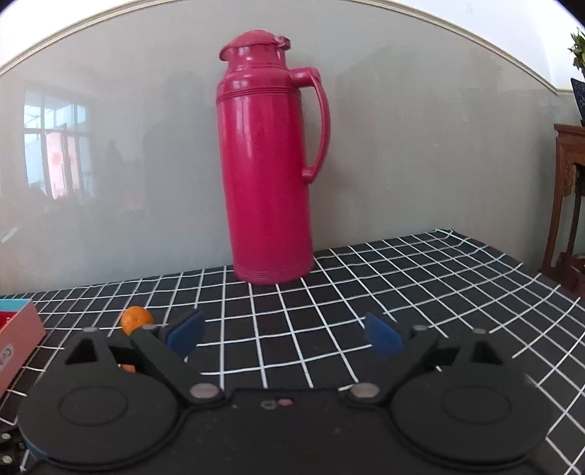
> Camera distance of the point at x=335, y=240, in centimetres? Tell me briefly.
Close to 52.5 centimeters.
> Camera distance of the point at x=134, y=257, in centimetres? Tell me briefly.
Close to 45.3 centimeters.
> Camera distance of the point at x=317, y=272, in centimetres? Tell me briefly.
Close to 41.9 centimeters.
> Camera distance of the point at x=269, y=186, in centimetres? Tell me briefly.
Close to 35.9 centimeters.
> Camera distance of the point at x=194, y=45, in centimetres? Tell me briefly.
Close to 36.1 centimeters.
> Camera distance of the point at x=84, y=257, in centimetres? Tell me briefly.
Close to 42.9 centimeters.
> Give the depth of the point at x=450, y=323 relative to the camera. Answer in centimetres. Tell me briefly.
Roughly 26.0 centimeters.
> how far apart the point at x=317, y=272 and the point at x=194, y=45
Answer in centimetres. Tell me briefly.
Just about 45.1 centimeters.
